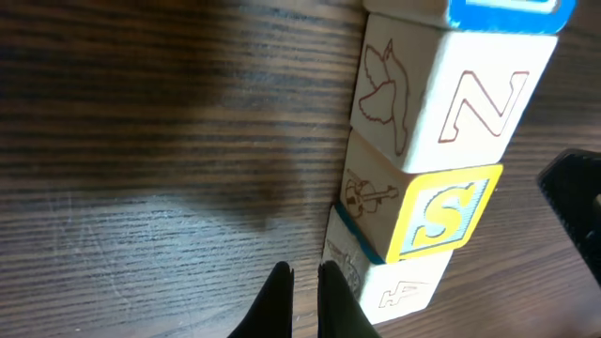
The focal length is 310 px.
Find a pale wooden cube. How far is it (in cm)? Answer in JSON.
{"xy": [447, 83], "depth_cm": 5.9}
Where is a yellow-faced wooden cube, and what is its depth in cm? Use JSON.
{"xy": [416, 211], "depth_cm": 7.6}
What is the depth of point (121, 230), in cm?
8.7
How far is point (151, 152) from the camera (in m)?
0.078
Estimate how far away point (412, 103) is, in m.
0.063
